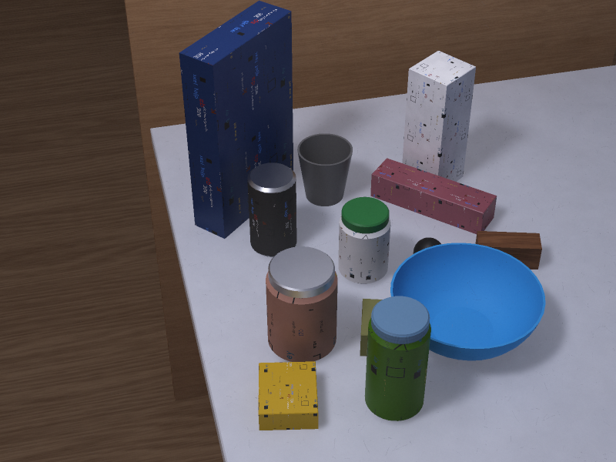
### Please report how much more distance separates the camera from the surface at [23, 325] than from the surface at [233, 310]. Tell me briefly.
About 1.09 metres.

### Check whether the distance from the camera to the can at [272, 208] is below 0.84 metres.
No.

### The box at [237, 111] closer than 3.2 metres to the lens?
Yes.

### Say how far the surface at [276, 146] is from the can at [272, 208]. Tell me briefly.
Approximately 0.15 metres.

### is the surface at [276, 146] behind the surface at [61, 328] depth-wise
No.

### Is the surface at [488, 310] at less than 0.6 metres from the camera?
No.

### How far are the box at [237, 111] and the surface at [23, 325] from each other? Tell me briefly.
approx 1.28 metres

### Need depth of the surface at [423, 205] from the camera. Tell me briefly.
It's about 1.52 metres away.

